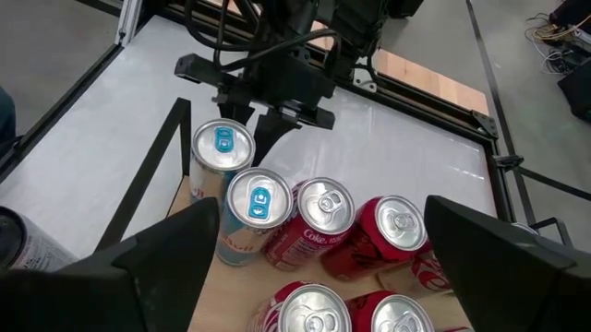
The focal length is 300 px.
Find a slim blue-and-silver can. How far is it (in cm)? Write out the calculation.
Pixel: (223, 148)
Opposite edges: (219, 203), (224, 119)
Size in pixels = √((224 - 219)² + (203 - 119)²) = 84 px
True size ≈ 7.5 cm
Distance = focal length · true size / size in pixels = 300 · 7.5 / 84 = 26.8 cm
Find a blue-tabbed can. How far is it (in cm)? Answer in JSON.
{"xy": [259, 202], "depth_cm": 23.1}
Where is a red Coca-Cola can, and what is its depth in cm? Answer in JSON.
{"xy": [384, 241], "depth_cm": 26.6}
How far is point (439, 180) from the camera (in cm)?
55.1
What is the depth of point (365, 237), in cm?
27.7
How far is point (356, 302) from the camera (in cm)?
24.6
